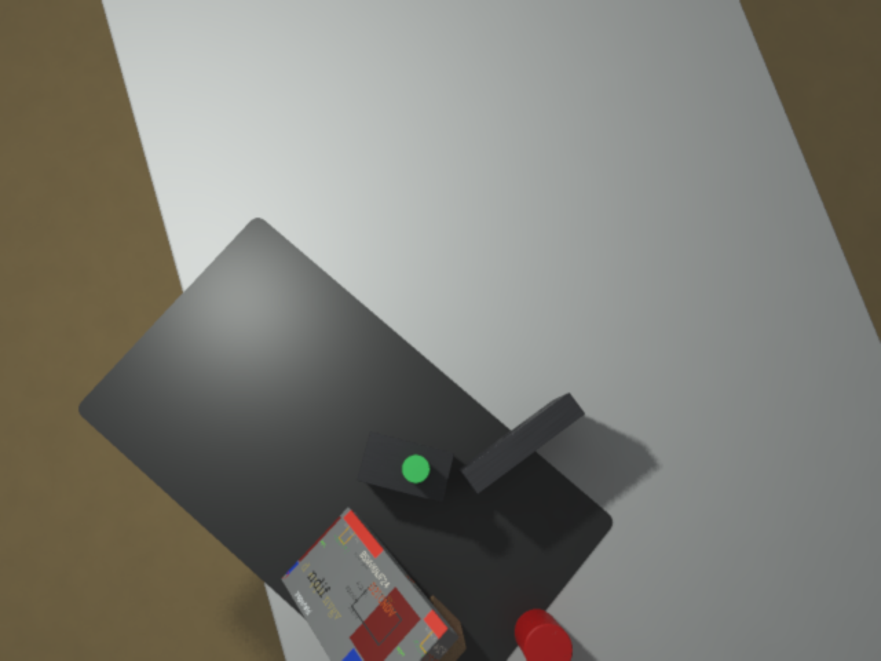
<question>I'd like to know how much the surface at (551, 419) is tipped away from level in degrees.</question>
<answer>1</answer>
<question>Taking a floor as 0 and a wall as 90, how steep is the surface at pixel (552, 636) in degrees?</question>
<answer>0</answer>
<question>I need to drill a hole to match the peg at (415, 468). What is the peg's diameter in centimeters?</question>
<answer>2.3</answer>
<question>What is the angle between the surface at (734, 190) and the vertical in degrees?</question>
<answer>90</answer>
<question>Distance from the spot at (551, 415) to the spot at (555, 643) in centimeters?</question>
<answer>20.3</answer>
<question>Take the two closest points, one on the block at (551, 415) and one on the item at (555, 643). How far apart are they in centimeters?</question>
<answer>13.0</answer>
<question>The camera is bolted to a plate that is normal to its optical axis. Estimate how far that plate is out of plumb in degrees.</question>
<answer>81</answer>
